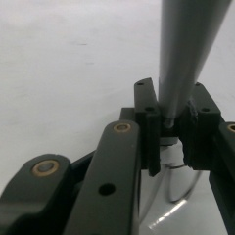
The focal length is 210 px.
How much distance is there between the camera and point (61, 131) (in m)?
0.11

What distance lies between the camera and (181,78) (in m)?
0.06

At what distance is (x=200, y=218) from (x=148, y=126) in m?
0.06

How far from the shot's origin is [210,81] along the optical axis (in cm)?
14.4

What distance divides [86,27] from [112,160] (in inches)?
3.90

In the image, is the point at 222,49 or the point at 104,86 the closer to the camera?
the point at 104,86

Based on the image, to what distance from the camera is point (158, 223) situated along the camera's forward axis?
0.327 feet

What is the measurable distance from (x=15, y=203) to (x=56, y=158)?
1.7cm

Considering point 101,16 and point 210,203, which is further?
point 101,16

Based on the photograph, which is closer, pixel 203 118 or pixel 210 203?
pixel 203 118

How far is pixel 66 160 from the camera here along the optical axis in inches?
2.64

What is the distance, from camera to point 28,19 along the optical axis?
12.5cm

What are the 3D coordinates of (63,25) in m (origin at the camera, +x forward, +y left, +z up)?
(0.129, 0.030, 0.053)

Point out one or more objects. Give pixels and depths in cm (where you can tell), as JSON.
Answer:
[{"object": "board", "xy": [19, 73], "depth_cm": 11.2}, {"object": "grey marker", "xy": [187, 49]}]

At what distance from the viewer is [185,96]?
0.07 m

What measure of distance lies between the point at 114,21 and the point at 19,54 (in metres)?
0.06

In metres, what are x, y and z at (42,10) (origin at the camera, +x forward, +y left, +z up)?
(0.129, 0.042, 0.062)

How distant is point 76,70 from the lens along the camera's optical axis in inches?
4.73
